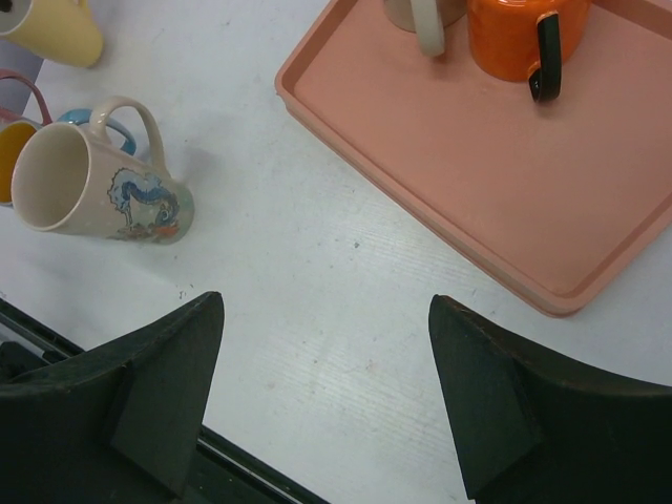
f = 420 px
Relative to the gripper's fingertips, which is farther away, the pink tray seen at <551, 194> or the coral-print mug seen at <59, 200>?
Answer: the coral-print mug
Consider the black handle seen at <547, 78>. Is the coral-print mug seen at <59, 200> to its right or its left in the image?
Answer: left
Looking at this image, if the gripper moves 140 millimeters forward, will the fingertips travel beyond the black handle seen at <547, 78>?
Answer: no
